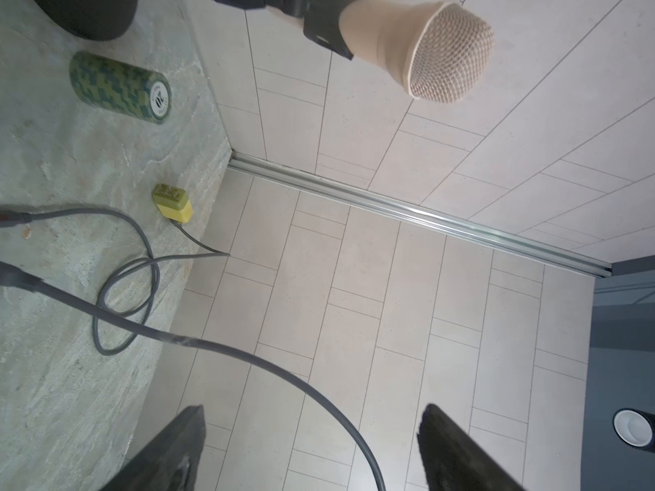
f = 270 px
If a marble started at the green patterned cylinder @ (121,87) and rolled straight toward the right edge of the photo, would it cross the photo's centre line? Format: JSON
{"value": "yes"}
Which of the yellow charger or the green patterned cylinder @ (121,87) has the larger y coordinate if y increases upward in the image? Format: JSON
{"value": "the green patterned cylinder"}
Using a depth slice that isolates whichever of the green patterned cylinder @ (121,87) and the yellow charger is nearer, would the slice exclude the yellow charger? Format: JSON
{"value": "yes"}
